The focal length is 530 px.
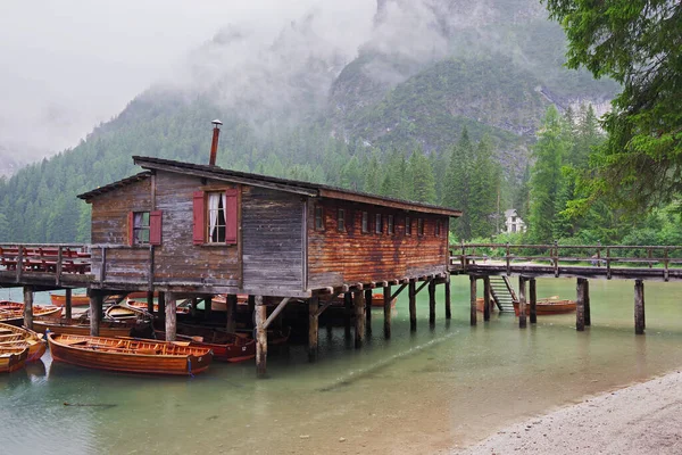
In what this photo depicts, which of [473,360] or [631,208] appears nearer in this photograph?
[631,208]

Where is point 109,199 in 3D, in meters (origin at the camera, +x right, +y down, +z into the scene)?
(-9.33, -1.12, 21.47)

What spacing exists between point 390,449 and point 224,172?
10756 mm

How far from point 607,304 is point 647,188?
29601 mm

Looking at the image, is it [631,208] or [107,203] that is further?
[107,203]

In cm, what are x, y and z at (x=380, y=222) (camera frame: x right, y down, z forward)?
(167, -22, 2269)

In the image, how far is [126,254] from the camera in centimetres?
2097

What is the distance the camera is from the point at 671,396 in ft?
46.2

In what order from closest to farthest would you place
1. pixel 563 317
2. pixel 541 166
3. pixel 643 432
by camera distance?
pixel 643 432, pixel 563 317, pixel 541 166

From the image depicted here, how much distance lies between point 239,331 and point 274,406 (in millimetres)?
9670

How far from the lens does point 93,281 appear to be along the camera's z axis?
2173 cm

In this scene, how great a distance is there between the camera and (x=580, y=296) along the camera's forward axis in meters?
27.8

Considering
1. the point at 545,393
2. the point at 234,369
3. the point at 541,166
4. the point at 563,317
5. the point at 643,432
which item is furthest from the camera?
the point at 541,166

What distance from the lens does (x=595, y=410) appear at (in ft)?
44.4

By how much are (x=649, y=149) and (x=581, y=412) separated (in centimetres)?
720

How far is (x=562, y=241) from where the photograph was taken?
63.2 meters

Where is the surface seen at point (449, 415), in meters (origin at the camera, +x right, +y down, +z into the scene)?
(2.90, 5.03, 14.23)

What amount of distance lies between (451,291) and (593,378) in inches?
1250

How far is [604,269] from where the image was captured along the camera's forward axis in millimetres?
26844

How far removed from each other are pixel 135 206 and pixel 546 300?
26.1m

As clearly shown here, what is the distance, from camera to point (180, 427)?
1352cm

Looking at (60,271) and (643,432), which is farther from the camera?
(60,271)

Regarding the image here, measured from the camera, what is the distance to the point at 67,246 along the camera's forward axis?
75.6 feet
